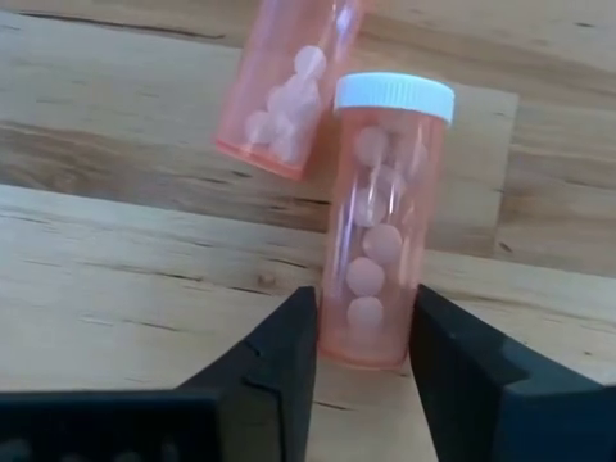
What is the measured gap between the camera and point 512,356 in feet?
0.217

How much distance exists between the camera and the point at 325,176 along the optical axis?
105 mm

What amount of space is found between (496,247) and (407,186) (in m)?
0.033

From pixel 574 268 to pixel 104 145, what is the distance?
0.410 ft

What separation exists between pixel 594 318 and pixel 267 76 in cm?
10.5

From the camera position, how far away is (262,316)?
0.108 meters

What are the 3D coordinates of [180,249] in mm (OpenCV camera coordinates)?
(-33, 5, 108)

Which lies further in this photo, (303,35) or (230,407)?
(303,35)

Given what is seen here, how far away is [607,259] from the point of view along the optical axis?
0.105 meters

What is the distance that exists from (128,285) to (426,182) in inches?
3.11

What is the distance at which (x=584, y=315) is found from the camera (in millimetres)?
106

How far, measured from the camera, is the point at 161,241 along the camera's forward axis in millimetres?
108

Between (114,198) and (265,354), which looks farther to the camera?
(114,198)

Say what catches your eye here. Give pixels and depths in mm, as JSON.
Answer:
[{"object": "pink bottle", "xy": [376, 220], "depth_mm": 93}]

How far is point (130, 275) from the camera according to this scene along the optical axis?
109 millimetres

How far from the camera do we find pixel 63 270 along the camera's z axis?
0.109 metres

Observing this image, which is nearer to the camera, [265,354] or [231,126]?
[265,354]

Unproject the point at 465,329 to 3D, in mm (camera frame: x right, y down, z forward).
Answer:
(30, 19, 77)
